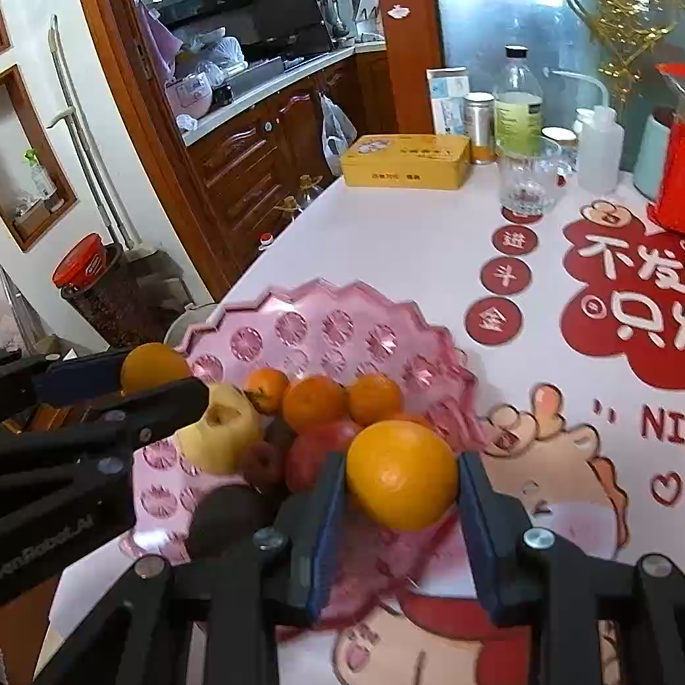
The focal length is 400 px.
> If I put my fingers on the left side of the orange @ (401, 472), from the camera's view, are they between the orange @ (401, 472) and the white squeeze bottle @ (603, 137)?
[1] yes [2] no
2
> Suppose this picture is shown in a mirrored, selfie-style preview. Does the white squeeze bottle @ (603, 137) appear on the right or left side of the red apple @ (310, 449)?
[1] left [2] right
1
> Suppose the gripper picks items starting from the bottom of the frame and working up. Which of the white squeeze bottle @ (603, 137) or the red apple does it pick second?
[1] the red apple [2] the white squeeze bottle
2
